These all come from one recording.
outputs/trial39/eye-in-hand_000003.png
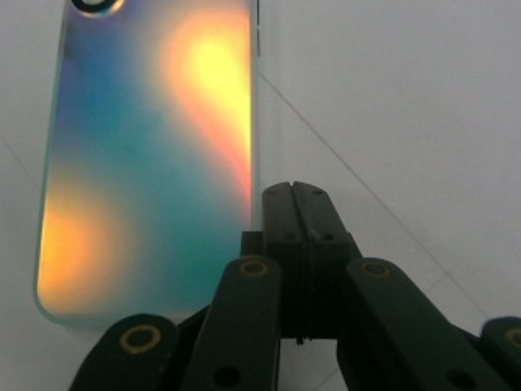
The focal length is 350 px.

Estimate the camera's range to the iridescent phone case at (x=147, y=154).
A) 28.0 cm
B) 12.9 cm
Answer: B
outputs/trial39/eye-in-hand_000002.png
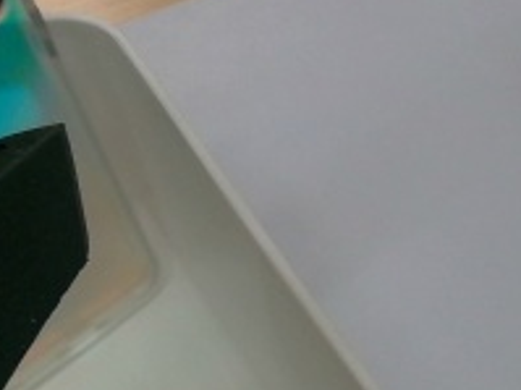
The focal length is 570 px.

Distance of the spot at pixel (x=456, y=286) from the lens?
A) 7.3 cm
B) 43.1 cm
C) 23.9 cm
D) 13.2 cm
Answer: C
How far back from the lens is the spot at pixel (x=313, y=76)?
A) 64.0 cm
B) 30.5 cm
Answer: B
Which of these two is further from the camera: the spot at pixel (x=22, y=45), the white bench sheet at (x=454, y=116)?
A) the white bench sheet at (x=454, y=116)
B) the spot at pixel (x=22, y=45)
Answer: A
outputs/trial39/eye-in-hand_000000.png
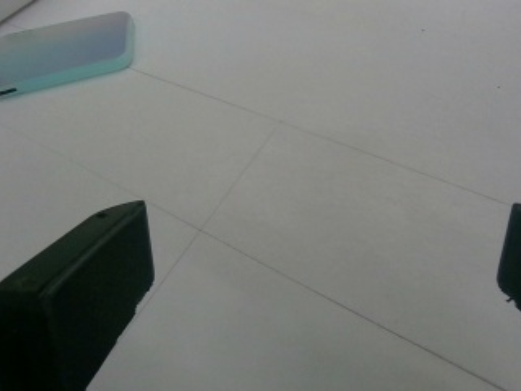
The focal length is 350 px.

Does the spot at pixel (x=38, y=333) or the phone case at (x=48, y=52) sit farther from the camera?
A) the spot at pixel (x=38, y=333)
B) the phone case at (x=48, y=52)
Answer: B
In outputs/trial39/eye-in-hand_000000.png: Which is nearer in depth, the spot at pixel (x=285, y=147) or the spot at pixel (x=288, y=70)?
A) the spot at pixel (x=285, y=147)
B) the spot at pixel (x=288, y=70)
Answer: A
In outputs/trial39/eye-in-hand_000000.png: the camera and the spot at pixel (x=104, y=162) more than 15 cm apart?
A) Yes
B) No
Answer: A
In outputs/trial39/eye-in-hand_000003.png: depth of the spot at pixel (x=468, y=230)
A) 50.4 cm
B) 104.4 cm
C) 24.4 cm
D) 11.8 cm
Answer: D
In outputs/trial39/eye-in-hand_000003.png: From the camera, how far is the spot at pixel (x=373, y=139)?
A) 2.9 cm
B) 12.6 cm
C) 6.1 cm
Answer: B
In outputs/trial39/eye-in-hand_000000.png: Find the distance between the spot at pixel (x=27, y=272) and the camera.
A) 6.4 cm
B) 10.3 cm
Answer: A
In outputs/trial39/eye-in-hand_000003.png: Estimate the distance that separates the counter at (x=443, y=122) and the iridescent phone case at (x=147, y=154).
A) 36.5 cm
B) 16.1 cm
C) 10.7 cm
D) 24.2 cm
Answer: C
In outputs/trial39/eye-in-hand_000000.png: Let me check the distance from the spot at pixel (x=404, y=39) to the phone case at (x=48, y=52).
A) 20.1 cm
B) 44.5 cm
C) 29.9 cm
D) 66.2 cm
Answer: C
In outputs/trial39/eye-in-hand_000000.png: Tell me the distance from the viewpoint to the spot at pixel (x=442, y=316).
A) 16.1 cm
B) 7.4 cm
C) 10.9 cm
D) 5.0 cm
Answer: A
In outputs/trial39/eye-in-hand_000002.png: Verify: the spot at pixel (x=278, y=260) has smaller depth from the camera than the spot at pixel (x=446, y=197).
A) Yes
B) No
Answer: A
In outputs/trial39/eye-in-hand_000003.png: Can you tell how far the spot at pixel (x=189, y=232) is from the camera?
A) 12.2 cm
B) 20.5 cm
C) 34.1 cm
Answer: A
